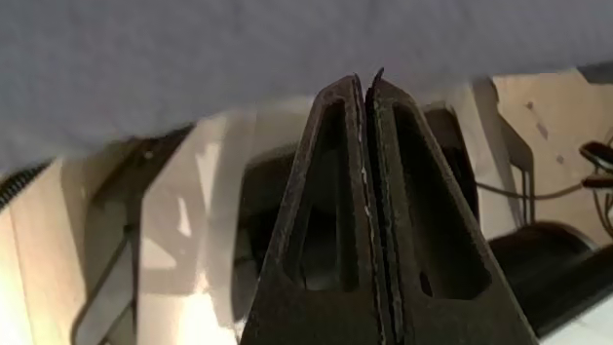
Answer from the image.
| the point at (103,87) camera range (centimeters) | 19.6 |
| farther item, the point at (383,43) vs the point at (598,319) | point at (598,319) |
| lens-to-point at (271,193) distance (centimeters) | 59.1 |
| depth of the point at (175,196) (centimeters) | 54.8 |
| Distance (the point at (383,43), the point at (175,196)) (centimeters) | 34.5 |
